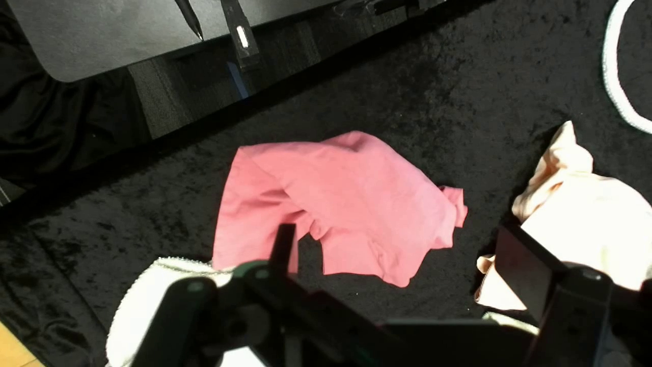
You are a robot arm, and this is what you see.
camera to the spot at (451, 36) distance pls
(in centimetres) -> 40.8 centimeters
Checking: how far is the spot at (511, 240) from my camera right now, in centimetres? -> 14.8 centimeters
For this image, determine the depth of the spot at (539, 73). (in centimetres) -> 44.3 centimeters
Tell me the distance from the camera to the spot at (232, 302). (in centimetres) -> 11.0 centimeters
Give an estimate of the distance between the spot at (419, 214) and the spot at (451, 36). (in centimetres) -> 19.7 centimeters
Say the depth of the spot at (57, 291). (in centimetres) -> 39.7 centimeters
